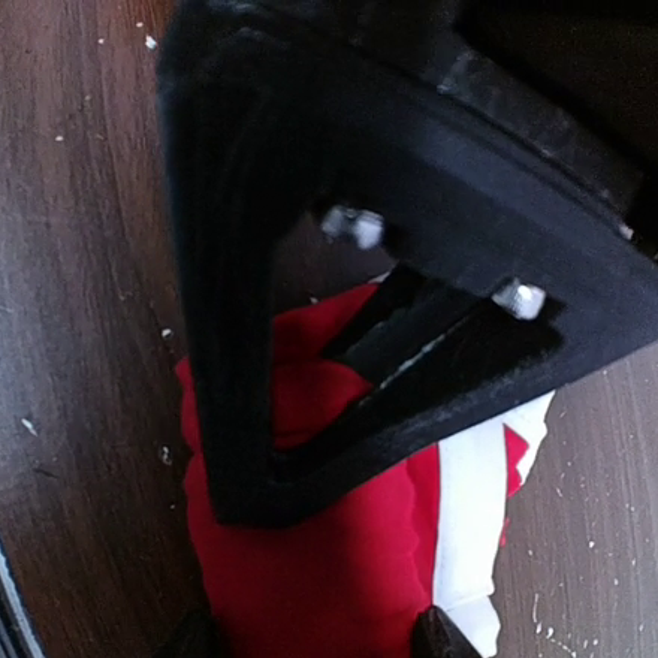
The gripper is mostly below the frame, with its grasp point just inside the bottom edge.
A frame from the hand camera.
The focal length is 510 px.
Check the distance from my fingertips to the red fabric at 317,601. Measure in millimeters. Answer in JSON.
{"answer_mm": 11}
